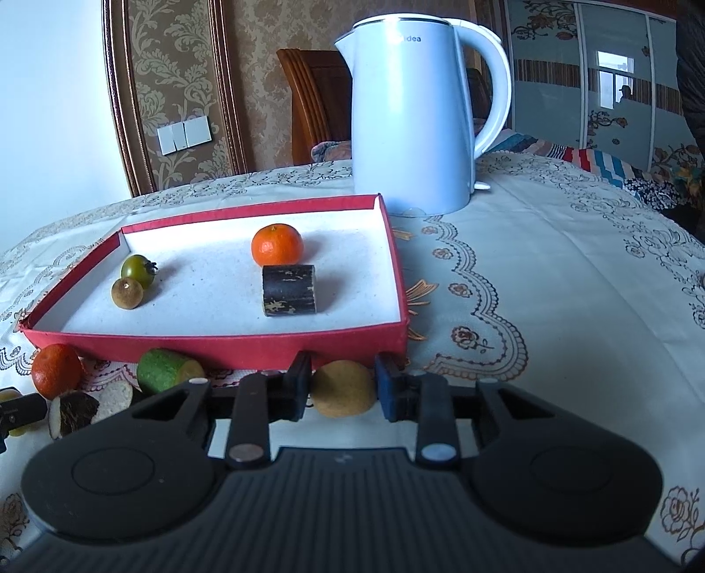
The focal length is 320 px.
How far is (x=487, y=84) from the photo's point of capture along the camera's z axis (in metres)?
2.129

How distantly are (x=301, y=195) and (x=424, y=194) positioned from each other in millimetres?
183

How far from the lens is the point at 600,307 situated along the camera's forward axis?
194mm

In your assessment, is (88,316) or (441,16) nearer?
(88,316)

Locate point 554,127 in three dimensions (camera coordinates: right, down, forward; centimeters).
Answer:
(219.7, -156.0, 261.9)

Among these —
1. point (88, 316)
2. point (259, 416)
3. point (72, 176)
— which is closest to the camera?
point (259, 416)

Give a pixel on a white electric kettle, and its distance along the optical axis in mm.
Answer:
(414, 119), 320 mm

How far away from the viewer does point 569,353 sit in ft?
0.545

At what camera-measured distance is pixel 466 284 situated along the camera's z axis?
23.9 cm

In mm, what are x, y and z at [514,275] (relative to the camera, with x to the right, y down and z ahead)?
(141, -3, 243)

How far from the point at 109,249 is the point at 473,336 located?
38.9 cm

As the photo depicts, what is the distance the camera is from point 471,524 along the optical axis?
37mm

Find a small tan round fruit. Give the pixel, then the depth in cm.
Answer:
(344, 389), 12.6 cm

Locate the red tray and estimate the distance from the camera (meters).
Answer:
(212, 346), 0.169 meters

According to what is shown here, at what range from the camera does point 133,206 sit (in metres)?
0.566

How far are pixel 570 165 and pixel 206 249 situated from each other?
28.32 inches

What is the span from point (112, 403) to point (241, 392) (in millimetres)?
108

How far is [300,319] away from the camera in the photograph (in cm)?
22.2

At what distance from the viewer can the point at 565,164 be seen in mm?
569

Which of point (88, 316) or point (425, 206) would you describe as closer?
point (88, 316)
